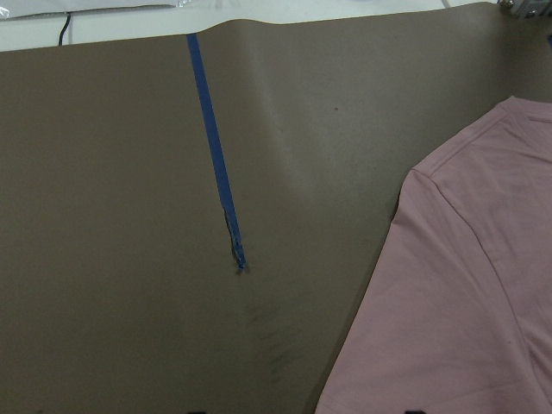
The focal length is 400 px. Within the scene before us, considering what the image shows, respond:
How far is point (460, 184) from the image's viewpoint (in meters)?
0.361

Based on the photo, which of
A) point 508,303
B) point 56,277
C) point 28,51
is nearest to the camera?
point 56,277

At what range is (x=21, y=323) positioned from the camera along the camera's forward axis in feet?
0.914

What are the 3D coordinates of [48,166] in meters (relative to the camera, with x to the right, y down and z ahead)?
(-0.187, -0.035, 0.330)

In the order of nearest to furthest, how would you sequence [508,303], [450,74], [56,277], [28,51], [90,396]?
[90,396] → [56,277] → [508,303] → [28,51] → [450,74]

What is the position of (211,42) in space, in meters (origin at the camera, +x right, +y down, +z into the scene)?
(-0.065, -0.167, 0.402)

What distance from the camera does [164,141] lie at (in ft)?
1.150

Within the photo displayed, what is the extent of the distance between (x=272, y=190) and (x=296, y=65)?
14.4cm

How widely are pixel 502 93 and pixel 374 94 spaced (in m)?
0.138

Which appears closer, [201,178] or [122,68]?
[201,178]

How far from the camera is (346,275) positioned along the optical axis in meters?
0.317

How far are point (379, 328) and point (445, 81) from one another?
0.873 feet

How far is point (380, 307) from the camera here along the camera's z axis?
0.307 meters

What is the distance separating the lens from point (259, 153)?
0.355 metres

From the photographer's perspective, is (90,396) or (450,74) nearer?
(90,396)

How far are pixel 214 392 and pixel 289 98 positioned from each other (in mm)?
261

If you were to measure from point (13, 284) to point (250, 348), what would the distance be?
0.178 meters

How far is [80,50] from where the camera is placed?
383 mm

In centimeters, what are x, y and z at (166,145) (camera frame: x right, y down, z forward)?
(-9.5, -5.6, 34.9)

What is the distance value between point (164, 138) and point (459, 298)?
0.914 ft

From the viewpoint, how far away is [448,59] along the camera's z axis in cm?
42.6

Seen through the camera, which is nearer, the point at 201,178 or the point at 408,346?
the point at 408,346

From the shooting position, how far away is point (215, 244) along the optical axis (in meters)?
0.316
